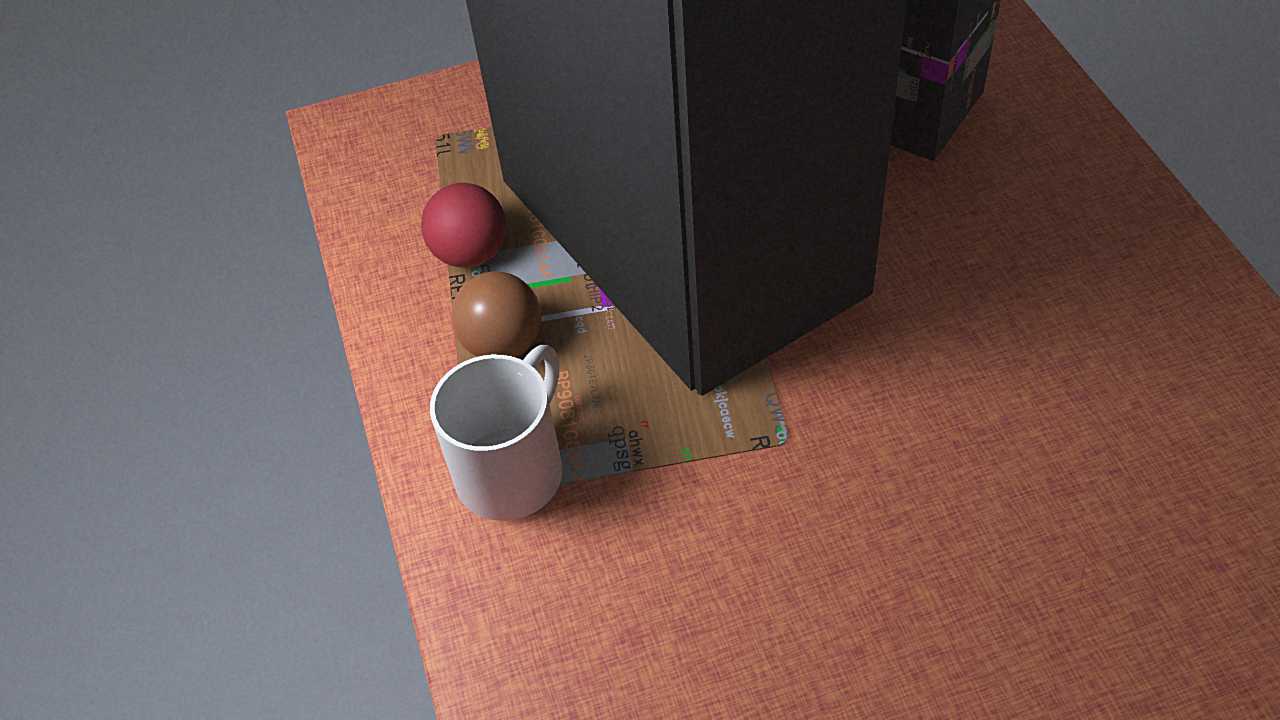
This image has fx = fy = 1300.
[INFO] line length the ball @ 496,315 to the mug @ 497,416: 0.073 m
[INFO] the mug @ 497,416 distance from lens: 0.924 m
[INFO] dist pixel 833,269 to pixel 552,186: 0.224 m
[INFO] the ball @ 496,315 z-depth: 0.931 m
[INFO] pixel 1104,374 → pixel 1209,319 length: 0.098 m
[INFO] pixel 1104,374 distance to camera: 0.938 m
